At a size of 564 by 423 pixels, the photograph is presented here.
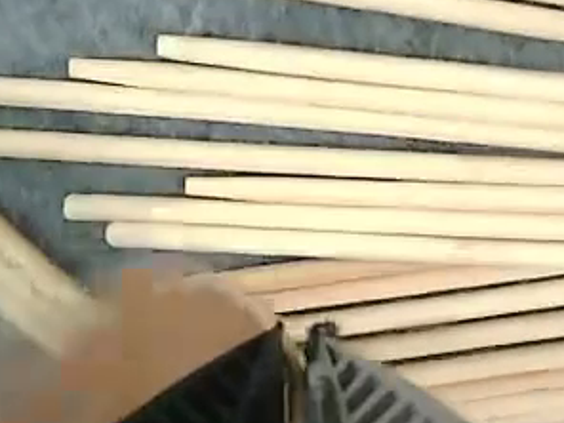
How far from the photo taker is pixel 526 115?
166 millimetres

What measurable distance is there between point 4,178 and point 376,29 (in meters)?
0.085

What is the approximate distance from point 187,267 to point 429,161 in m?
0.058

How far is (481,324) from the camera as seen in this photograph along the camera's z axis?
189 millimetres

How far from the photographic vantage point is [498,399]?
0.195 metres

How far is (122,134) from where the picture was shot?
0.587ft

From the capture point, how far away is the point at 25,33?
171mm

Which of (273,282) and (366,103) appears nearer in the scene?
(366,103)

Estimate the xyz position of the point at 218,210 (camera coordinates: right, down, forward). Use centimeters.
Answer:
(-1.3, 0.0, 18.3)

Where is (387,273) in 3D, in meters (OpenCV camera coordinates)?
(0.023, 0.013, 0.185)

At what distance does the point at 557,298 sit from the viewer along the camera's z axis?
18.2 centimetres

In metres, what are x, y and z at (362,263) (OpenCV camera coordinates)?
(0.018, 0.011, 0.185)

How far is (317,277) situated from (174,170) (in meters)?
0.038

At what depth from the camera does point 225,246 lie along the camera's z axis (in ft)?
0.615

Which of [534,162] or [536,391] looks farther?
[536,391]

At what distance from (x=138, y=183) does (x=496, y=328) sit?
0.276 ft

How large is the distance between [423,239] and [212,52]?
2.30 inches

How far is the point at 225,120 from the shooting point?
17.4 cm

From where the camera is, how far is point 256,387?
11.9 cm

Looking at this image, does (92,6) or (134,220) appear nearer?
(92,6)
